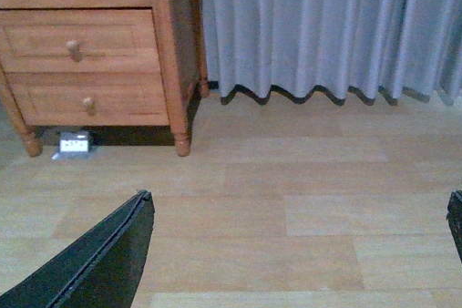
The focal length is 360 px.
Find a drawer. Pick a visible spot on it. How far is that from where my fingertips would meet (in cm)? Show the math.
Where the fingertips would meet: at (297, 205), depth ≈ 10.0 cm
Drawer: at (35, 41), depth ≈ 80.2 cm
Forward = object depth - fingertip depth = 80.2 - 10.0 = 70.2 cm
Right of the fingertips ≈ -53.0 cm
Down from the fingertips ≈ -20.6 cm
Distance = sqrt(forward^2 + right^2 + down^2) = sqrt(70.2^2 + (-53.0)^2 + (-20.6)^2) = 90.3 cm
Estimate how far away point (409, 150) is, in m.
1.04
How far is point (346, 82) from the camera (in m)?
1.16
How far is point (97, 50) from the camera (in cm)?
81.3
